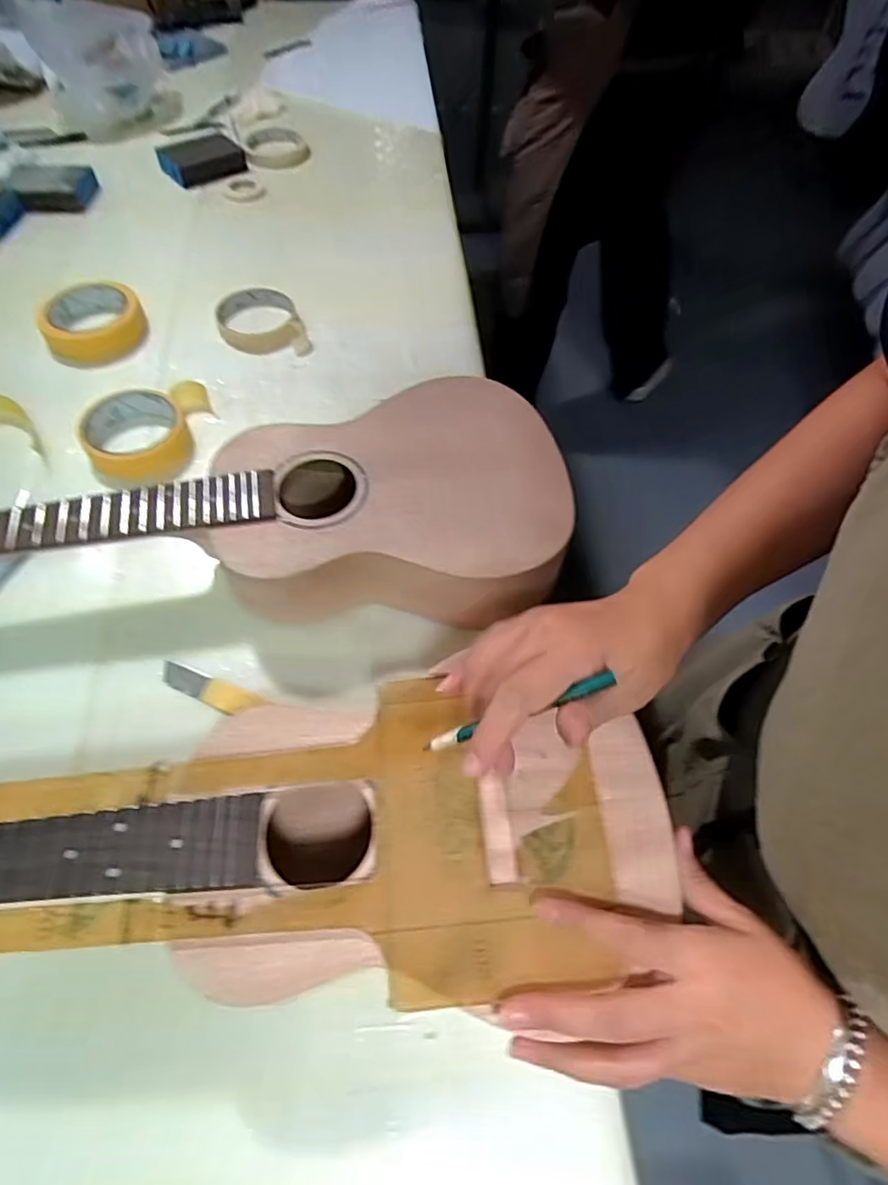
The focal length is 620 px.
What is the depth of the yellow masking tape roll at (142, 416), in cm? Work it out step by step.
Edge pixels: (84, 413), (211, 413)
Actual span: about 11.7 cm
Span in the image = 211 - 84 = 127 px
Depth = focal length * actual span / span in the image = 620 * 11.7 / 127 = 57.1 cm
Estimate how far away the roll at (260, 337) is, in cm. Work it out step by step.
Edge pixels: (215, 321), (303, 322)
Actual span: about 9.3 cm
Span in the image = sqrt((303 - 215)^2 + (322 - 321)^2) = 88 px
Depth = focal length * actual span / span in the image = 620 * 9.3 / 88 = 65.5 cm
